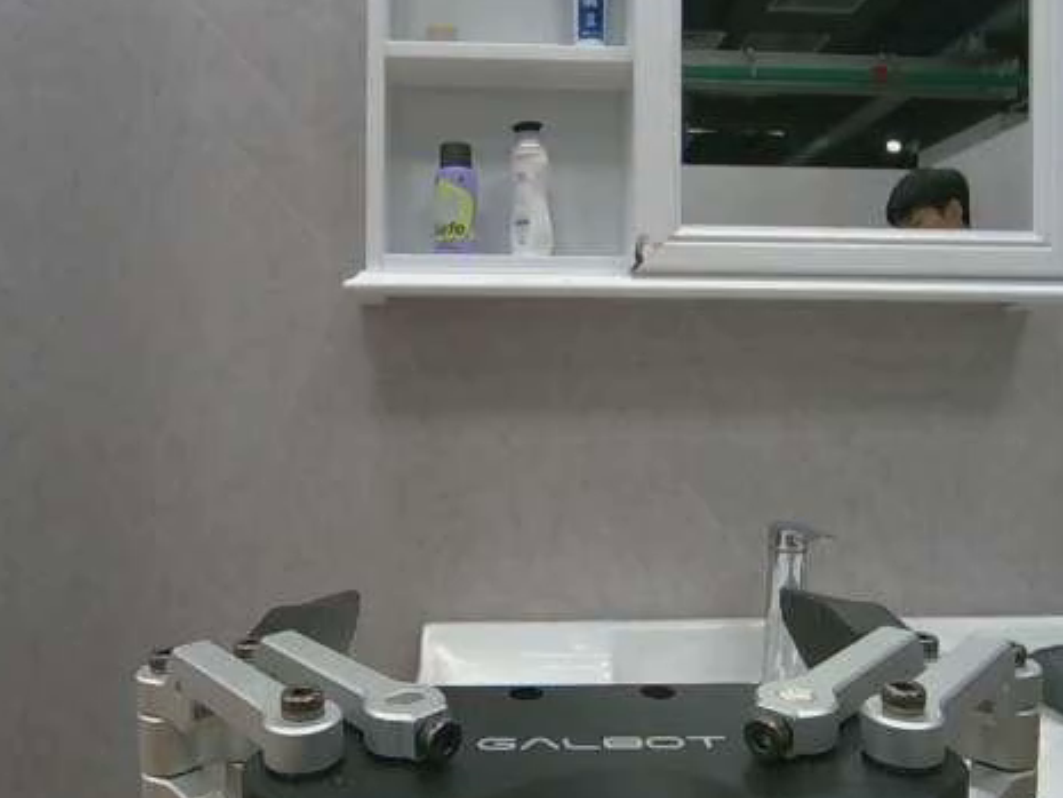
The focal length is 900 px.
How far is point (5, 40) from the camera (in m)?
1.008
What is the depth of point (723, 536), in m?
1.046
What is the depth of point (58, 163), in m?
1.009
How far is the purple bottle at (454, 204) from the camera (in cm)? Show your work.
Real size ≈ 11.7 cm
Endpoints: (454, 142), (454, 252)
Apparent size = 252 - 142 = 110 px
Distance = focal length · real size / apparent size = 900 · 11.7 / 110 = 95.7 cm
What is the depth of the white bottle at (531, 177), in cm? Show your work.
Real size ≈ 14.3 cm
Endpoints: (531, 122), (531, 254)
Apparent size = 254 - 122 = 132 px
Distance = focal length · real size / apparent size = 900 · 14.3 / 132 = 97.5 cm
